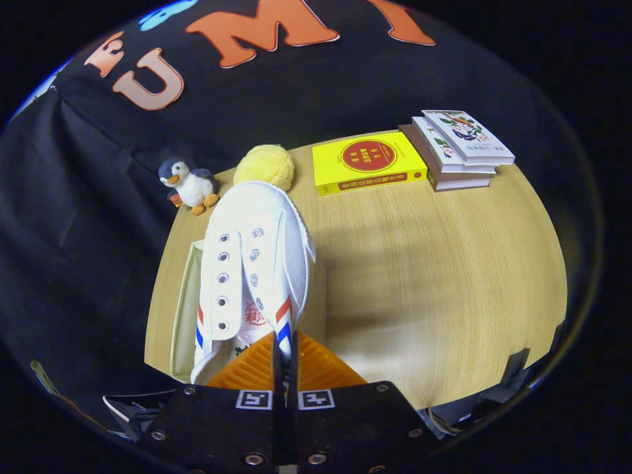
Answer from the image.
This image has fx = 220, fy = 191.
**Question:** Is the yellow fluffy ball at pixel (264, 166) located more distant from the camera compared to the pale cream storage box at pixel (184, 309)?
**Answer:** yes

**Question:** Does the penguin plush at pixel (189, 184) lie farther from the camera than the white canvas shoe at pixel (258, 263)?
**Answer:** yes

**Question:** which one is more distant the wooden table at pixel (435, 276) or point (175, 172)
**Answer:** point (175, 172)

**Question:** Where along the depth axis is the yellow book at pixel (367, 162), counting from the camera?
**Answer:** 492 mm

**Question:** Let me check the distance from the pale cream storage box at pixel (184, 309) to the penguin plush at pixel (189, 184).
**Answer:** 465 mm

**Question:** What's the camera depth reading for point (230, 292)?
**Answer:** 131 mm

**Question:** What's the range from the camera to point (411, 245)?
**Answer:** 394 mm

